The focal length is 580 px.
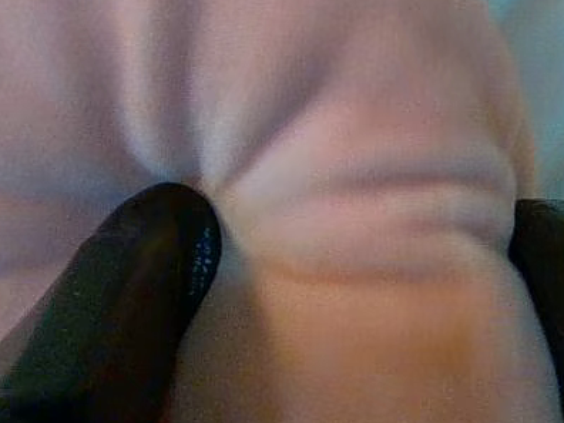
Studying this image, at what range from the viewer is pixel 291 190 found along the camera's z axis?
0.085 m

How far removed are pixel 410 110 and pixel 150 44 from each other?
0.038 metres

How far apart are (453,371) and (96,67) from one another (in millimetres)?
64

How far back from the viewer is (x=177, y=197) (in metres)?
0.089

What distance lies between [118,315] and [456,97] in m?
0.056

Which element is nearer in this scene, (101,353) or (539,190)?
(101,353)

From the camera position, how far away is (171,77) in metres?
0.082

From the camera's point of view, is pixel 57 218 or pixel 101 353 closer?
pixel 101 353

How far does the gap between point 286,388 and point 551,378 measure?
36 millimetres

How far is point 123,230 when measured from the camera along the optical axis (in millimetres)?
82

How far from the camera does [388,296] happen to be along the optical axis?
0.079m

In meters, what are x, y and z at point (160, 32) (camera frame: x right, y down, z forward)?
(-0.017, -0.025, 0.079)

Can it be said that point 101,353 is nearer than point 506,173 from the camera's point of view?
Yes

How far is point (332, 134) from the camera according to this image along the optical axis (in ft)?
0.267

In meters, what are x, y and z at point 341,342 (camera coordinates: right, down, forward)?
(0.008, 0.017, 0.079)

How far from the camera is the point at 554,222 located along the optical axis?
8.4cm

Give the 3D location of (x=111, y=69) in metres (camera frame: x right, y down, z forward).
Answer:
(-0.024, -0.020, 0.081)

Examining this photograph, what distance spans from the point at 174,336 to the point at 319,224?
0.087 feet

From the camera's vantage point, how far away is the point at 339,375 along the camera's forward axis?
77mm

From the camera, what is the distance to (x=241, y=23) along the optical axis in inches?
3.06
